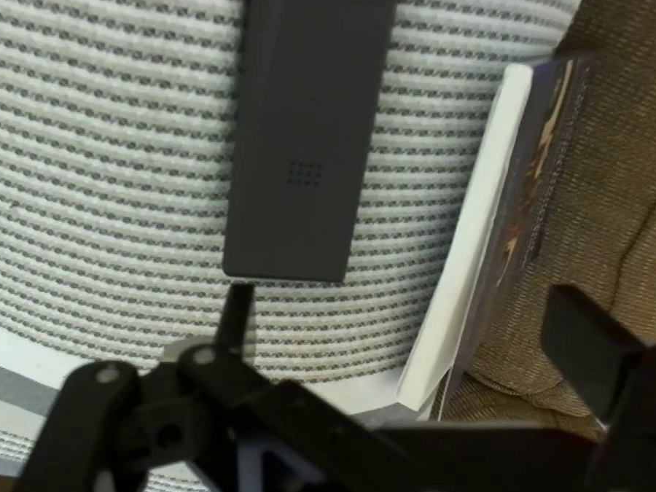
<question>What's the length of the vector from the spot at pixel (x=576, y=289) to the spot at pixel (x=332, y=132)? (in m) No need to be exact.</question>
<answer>Somewhere around 0.09m.</answer>
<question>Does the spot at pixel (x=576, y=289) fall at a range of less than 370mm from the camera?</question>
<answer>yes</answer>
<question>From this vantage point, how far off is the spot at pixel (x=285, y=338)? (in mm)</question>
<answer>Looks like 225mm.</answer>
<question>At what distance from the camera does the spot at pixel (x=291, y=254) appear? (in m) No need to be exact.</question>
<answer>Roughly 0.19m from the viewpoint.</answer>
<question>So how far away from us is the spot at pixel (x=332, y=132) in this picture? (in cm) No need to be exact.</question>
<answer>Maybe 17cm.</answer>
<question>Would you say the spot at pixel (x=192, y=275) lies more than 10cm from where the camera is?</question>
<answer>yes</answer>
